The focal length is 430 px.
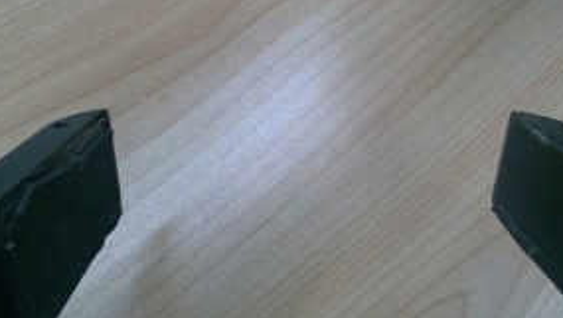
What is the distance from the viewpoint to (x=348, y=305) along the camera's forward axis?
0.126 meters

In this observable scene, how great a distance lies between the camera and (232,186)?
0.135 meters

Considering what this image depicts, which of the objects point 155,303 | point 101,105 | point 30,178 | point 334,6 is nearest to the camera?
point 30,178

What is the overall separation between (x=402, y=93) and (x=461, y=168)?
33 mm

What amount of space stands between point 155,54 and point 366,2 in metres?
0.086

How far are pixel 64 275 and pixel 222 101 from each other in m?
0.082

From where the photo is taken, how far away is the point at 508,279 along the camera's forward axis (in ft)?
0.438

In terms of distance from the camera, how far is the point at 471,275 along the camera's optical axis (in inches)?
5.22

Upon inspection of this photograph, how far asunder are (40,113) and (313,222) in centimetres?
9.4

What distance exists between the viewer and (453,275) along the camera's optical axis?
13.2 centimetres

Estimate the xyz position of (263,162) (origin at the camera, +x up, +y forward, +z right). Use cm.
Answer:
(-0.1, 13.9, -0.6)

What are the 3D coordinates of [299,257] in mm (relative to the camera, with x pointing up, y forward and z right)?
(-29, 129, 5)

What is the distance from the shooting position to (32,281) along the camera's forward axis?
0.068 meters

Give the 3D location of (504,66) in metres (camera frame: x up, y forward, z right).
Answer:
(0.036, 0.165, 0.087)

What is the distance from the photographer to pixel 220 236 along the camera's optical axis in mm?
129

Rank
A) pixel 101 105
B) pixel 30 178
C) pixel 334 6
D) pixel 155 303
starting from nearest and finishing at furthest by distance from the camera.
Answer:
pixel 30 178 < pixel 155 303 < pixel 101 105 < pixel 334 6

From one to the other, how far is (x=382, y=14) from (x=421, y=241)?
0.090 meters

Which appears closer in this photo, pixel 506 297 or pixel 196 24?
pixel 506 297

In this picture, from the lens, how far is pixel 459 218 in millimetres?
139

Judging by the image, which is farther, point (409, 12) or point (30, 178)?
point (409, 12)

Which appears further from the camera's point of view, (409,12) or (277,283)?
(409,12)

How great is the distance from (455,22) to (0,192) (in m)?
0.167

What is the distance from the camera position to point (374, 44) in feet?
0.532
